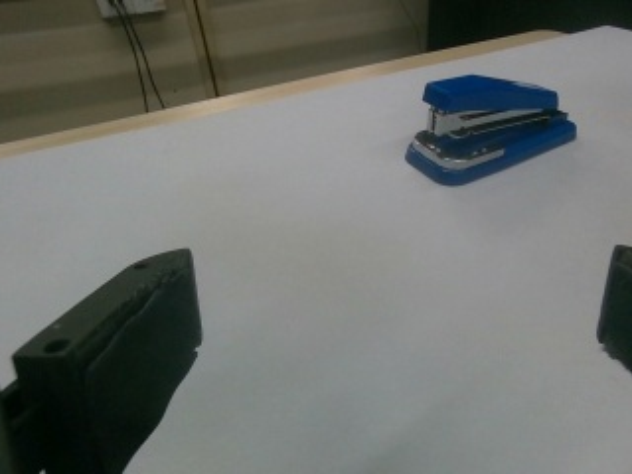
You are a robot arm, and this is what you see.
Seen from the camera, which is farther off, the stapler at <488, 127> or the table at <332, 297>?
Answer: The stapler
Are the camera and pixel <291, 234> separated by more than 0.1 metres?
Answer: Yes
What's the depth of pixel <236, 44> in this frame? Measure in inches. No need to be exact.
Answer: Approximately 56 inches
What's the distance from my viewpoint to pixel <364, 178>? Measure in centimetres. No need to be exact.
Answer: Approximately 30 centimetres
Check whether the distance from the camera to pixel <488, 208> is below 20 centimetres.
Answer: No
